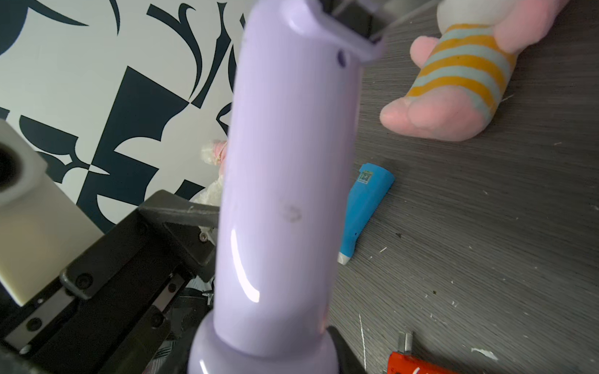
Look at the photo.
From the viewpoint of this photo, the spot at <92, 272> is 5 in away.
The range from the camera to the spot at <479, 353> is 9 in.
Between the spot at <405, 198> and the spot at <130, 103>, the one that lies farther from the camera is the spot at <130, 103>.
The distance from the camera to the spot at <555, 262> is 8 in.
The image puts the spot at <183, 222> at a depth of 5 in.
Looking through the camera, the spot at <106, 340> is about 5 in away.
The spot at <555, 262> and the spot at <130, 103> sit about 25 in from each other.
